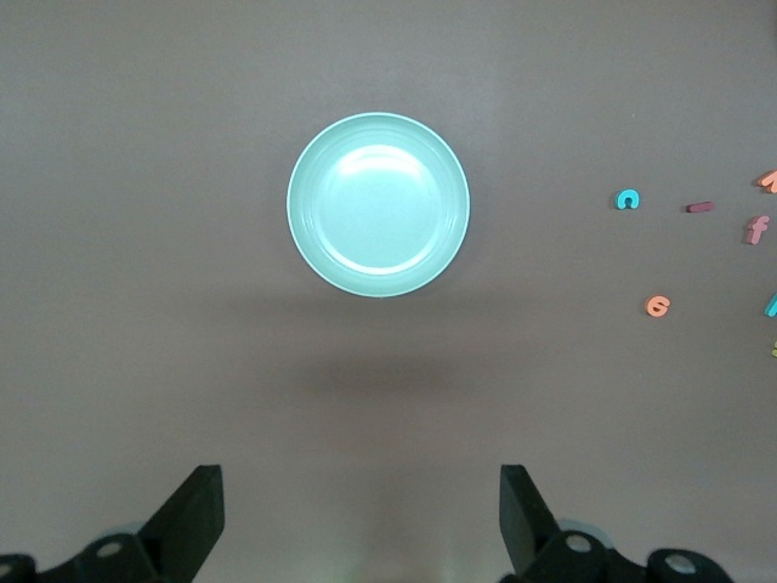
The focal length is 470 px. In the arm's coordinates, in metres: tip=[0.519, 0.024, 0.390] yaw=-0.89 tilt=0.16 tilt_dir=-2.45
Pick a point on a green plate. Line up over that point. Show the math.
Green plate: at (379, 193)
Going straight down, the gripper lands at: (382, 268)
Offset right in the image ≈ -0.003 m
Offset up in the image ≈ 0.084 m
Image right, in the arm's axes = (cos(yaw), sin(yaw)) = (cos(-0.89), sin(-0.89)) = (0.629, -0.777)
Image up, in the arm's axes = (-sin(yaw), cos(yaw)) = (0.777, 0.629)
Move = offset right * image right + offset up * image up = -0.003 * (0.629, -0.777) + 0.084 * (0.777, 0.629) = (0.063, 0.055) m
Target = tip + move = (0.519, 0.024) + (0.063, 0.055) = (0.582, 0.079) m
Length of the move = sqrt(0.063^2 + 0.055^2) = 0.084 m
Already lined up (within 0.02 m)? 0.084 >= 0.02, so no
